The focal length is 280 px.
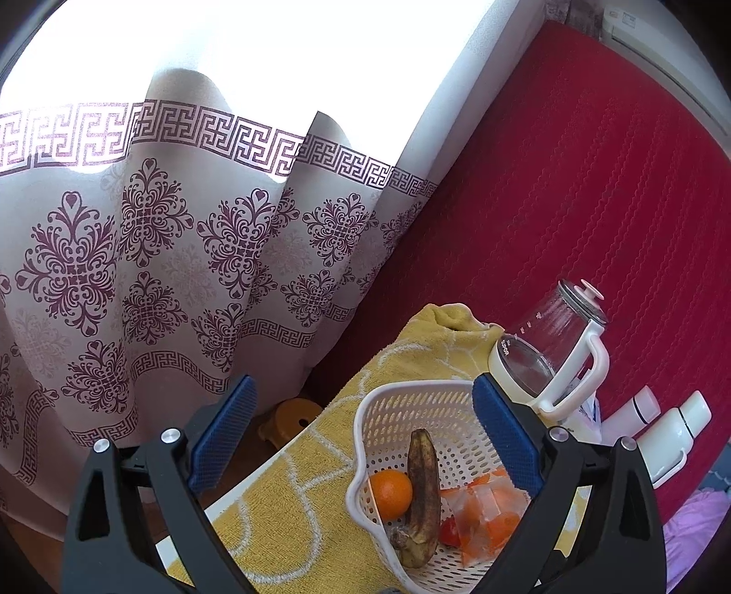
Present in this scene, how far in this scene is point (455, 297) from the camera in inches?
32.93

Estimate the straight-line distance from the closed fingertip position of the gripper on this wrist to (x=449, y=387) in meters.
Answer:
0.13

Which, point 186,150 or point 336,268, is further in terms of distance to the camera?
point 336,268

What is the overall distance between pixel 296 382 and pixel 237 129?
74.0cm

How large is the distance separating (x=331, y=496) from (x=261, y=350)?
53.4cm

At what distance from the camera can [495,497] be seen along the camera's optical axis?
15.4cm

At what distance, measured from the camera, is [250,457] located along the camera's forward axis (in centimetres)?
80.1

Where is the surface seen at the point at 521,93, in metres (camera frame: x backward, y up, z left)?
(-0.659, 0.719, -0.554)

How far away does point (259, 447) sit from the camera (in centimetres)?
84.7

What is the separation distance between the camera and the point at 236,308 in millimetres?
367

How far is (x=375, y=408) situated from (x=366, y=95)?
1.603 feet

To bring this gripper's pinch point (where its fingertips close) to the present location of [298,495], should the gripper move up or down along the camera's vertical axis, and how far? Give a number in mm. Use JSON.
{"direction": "down", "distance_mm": 108}

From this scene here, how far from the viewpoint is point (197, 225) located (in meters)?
0.30

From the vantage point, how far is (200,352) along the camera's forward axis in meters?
0.41

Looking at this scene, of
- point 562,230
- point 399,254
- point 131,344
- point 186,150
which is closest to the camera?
point 186,150

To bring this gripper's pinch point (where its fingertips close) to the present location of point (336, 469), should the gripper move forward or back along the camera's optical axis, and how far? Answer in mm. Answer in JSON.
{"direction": "forward", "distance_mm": 64}

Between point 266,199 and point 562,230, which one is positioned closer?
point 266,199

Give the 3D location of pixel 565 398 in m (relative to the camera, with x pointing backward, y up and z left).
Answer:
(-0.291, -0.135, -0.277)

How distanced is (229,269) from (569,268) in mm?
842

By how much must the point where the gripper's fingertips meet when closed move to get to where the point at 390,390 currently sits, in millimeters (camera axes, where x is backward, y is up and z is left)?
(-68, -32, -21)

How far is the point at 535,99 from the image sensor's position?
0.64 metres

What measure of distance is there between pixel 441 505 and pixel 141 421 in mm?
561

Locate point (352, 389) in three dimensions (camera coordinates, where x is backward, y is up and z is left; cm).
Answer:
(-26.3, -8.8, 0.9)

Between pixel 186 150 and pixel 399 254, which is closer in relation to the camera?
pixel 186 150

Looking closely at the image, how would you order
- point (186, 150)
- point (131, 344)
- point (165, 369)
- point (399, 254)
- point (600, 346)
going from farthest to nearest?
point (399, 254)
point (165, 369)
point (131, 344)
point (600, 346)
point (186, 150)

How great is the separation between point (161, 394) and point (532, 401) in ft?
2.23

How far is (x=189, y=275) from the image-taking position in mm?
338
